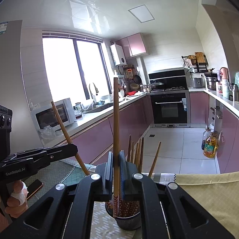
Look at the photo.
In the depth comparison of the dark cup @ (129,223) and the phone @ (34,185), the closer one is the dark cup.
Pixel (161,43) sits 2.15 m from the camera.
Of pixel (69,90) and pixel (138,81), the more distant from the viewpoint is pixel (138,81).
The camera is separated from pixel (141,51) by 2.23 m.
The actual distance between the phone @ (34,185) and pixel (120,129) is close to 1.18 m.
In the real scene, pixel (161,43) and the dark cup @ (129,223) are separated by 3.03 m, point to point.
